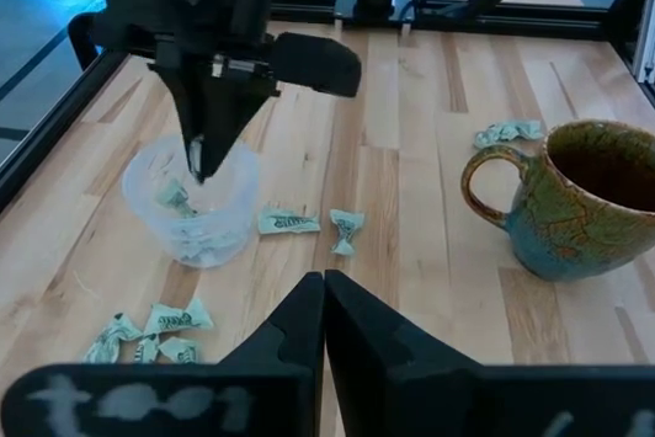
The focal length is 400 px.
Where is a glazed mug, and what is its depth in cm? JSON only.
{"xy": [596, 209], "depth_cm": 26.1}
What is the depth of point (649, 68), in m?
0.538
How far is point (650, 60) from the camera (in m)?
0.540
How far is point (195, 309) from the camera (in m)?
0.322
